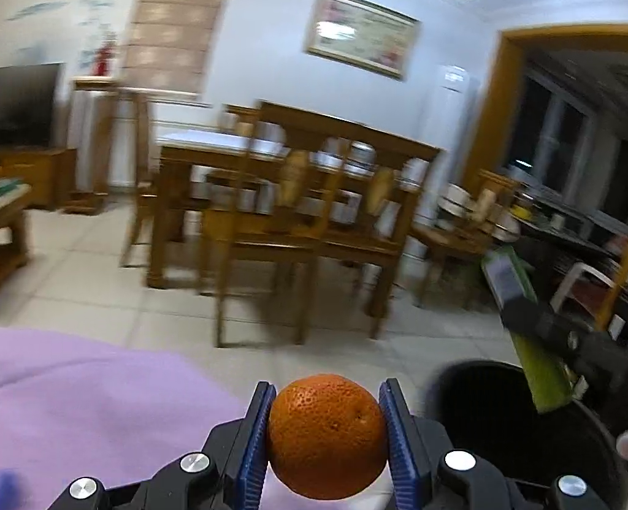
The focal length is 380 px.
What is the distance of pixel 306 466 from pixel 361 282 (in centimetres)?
243.0

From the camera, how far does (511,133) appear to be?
3788 mm

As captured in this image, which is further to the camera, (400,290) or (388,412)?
(400,290)

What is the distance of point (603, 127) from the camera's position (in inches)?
149.58

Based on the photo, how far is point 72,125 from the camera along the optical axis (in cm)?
264.2

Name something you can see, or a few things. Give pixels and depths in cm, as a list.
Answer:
- orange [326, 434]: 8.6 cm
- purple cloth [29, 398]: 22.4 cm

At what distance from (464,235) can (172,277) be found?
2.098 m

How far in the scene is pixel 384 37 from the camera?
10.565ft

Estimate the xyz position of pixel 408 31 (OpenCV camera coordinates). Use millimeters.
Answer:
(901, -2254, 3219)

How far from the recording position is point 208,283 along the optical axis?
6.929ft

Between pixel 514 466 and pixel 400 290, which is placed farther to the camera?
pixel 400 290

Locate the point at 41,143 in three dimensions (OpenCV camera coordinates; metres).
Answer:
(-2.321, -1.039, 2.535)

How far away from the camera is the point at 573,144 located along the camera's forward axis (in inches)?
155.00

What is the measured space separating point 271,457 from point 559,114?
16.764 feet

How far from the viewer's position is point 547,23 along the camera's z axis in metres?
2.451

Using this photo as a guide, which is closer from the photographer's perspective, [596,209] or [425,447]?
[425,447]

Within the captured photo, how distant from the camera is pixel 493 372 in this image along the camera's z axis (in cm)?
43.5

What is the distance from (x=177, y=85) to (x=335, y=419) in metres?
3.598
